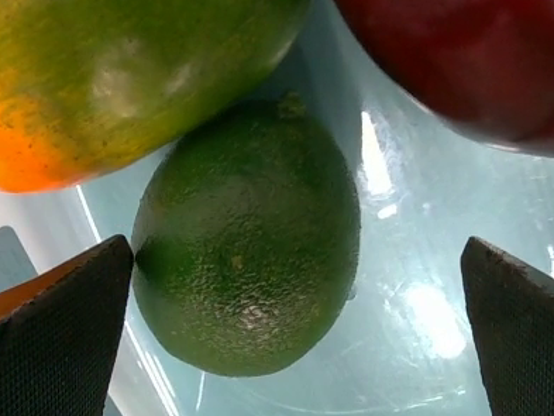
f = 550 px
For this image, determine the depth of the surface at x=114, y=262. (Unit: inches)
I'd estimate 5.6 inches.
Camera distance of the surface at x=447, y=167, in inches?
It's about 6.9 inches away.
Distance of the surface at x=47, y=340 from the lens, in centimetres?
It's about 10.6 centimetres away.
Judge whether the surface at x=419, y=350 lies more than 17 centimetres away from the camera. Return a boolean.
true
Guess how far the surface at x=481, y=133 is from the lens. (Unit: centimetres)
Looks like 11.7 centimetres.
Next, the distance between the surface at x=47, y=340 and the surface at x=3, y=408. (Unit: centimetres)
My estimate is 1.7 centimetres.
